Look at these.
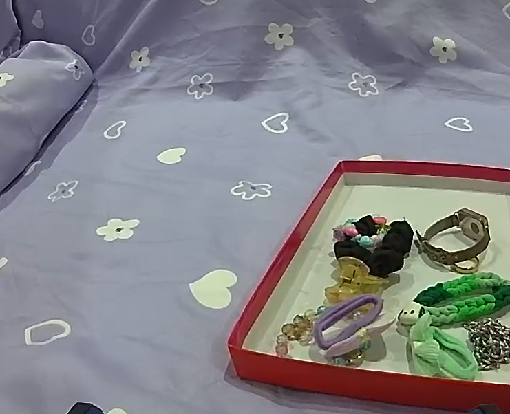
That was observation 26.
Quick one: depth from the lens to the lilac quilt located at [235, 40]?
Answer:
23.9 inches.
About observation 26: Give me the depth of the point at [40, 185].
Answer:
20.9 inches.
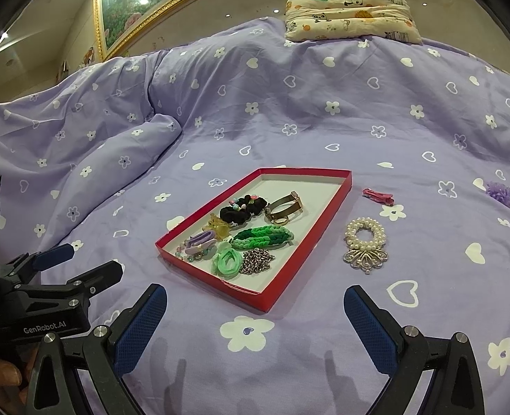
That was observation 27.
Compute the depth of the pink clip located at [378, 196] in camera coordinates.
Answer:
11.8 inches.
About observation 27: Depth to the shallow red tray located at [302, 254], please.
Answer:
8.8 inches.
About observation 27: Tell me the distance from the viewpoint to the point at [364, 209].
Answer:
11.6 inches.
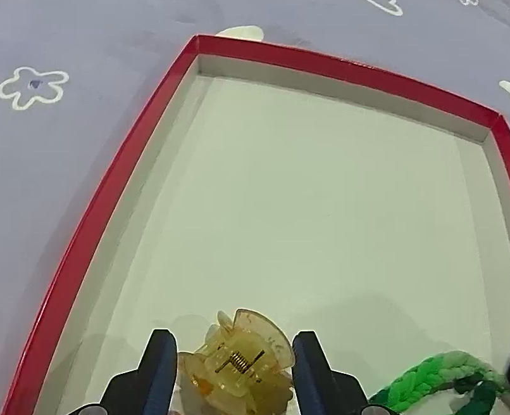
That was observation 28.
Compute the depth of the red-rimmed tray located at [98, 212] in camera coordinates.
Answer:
5.6 inches.
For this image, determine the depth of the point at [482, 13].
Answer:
13.6 inches.
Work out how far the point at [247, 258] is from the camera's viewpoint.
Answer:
6.4 inches.
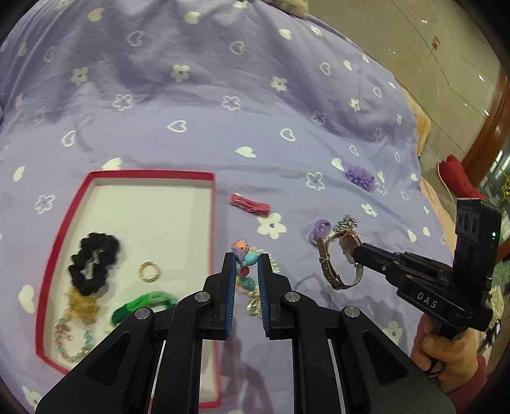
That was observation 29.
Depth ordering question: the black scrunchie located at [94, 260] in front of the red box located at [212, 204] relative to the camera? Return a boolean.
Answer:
True
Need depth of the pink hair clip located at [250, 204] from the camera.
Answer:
11.2 inches.
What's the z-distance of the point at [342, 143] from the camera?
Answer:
19.8 inches.
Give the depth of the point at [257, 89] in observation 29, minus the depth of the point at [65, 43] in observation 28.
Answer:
8.0 inches.
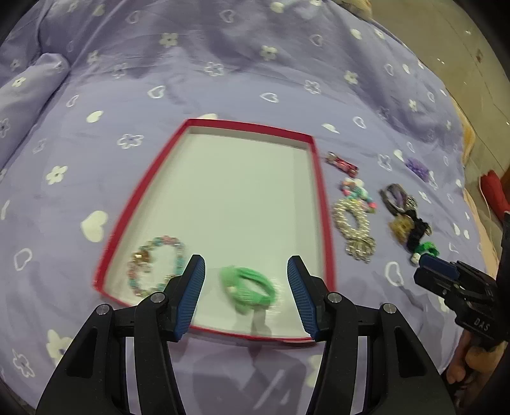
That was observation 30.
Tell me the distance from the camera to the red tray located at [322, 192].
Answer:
8.7 inches.
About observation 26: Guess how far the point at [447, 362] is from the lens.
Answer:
8.3 inches.
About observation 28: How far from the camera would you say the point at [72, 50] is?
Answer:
8.3 inches.
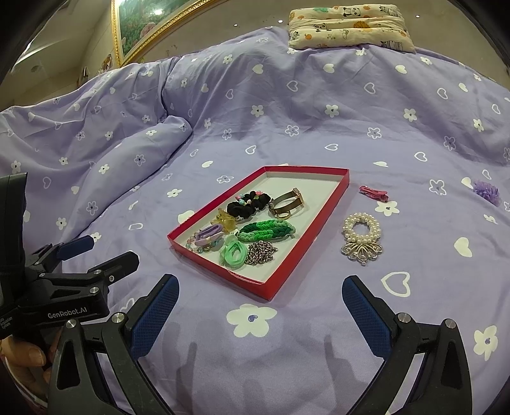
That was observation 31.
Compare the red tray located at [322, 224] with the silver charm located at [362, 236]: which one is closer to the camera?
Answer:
The silver charm.
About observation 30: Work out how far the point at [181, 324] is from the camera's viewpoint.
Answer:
2.7 inches.
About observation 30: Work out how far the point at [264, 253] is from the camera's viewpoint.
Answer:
7.7 inches.
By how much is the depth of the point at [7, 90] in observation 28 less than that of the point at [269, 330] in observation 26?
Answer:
3.6 inches.
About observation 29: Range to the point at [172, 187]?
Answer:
11.0 inches.
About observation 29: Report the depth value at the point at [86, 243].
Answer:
7.0 inches.
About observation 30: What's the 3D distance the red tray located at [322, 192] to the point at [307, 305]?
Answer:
6.7 inches.
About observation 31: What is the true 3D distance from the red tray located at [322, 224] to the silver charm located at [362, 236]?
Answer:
2.4 inches.
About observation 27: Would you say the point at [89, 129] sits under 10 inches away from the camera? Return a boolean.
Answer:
False
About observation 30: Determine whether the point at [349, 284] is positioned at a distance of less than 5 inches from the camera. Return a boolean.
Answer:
False
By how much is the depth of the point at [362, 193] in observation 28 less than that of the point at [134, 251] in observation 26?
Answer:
7.0 inches.
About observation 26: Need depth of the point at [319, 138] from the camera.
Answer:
20.6 inches.
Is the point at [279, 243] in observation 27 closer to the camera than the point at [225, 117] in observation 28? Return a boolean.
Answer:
False
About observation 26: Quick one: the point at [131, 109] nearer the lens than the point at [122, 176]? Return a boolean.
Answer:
False
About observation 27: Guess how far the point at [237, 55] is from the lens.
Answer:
22.0 inches.
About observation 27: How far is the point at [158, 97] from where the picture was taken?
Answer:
30.8 inches.
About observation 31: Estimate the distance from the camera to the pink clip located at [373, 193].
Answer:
11.6 inches.
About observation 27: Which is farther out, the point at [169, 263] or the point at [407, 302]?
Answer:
The point at [169, 263].
